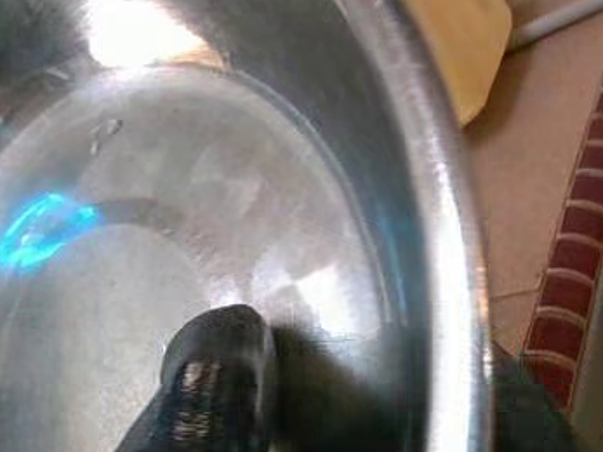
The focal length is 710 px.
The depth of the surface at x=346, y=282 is 103 millimetres.
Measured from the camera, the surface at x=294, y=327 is 109 millimetres away.
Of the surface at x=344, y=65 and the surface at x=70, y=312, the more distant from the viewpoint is the surface at x=70, y=312.
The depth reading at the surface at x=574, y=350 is 234 millimetres.
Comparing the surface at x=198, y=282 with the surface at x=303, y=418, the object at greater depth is the surface at x=198, y=282.
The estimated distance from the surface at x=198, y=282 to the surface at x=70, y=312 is 39 millimetres.
